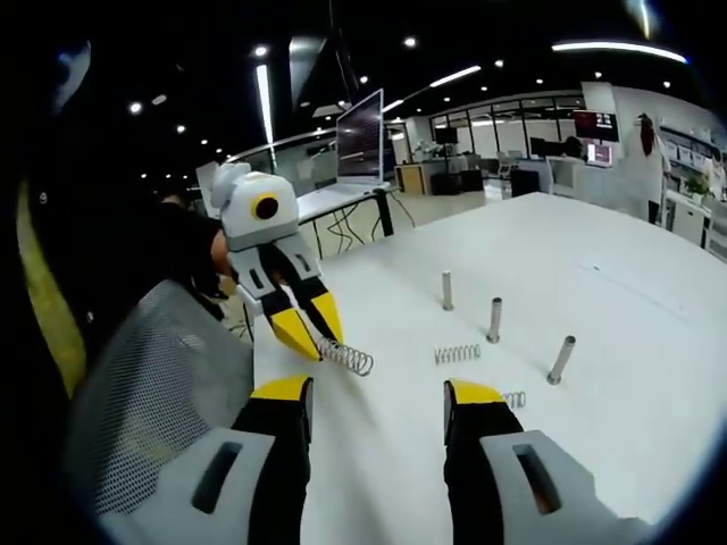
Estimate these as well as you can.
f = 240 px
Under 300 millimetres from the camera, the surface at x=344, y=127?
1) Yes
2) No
2)
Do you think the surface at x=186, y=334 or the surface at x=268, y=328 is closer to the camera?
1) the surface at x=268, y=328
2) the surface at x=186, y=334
2)
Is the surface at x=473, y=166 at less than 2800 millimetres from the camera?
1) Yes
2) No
2)
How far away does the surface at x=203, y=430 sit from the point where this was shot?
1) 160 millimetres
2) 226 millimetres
1)
